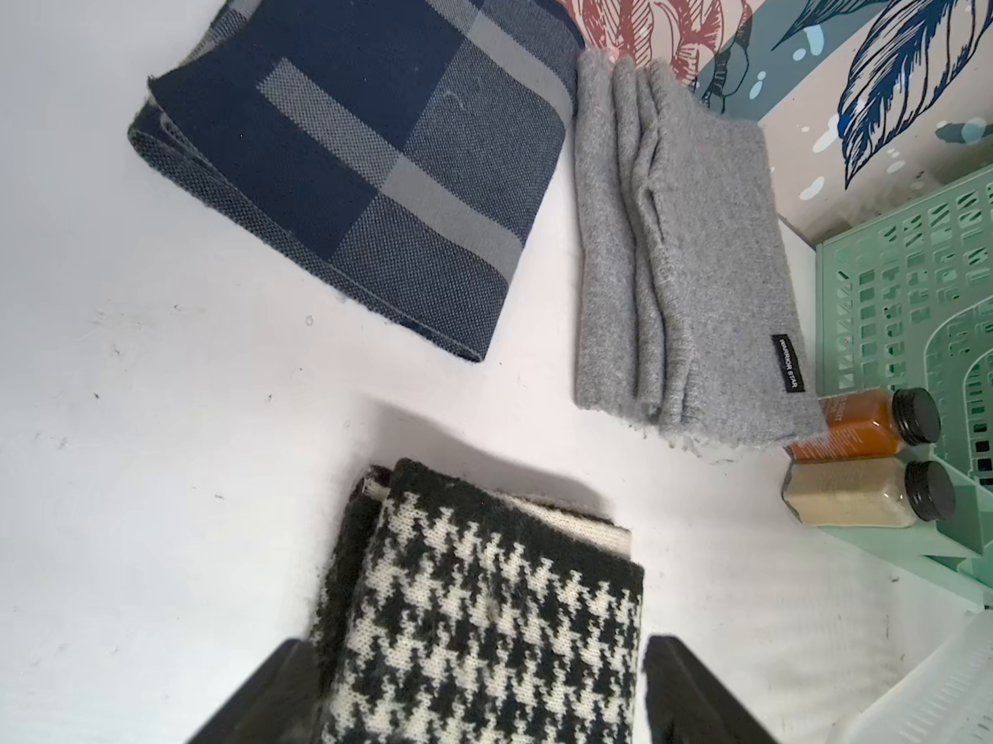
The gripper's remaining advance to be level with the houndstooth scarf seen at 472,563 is 10.7 centimeters.
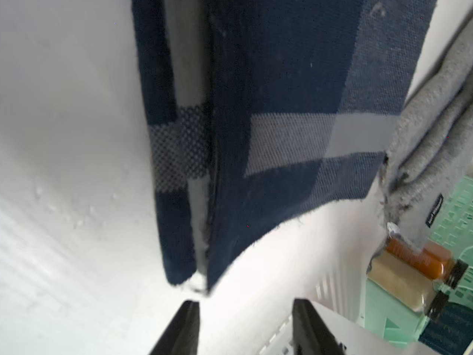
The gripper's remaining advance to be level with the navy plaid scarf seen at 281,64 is 6.2 centimeters.
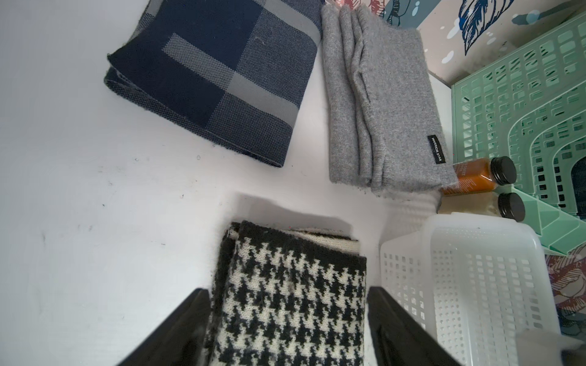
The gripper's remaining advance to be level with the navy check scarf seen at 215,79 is 22.5 centimeters.
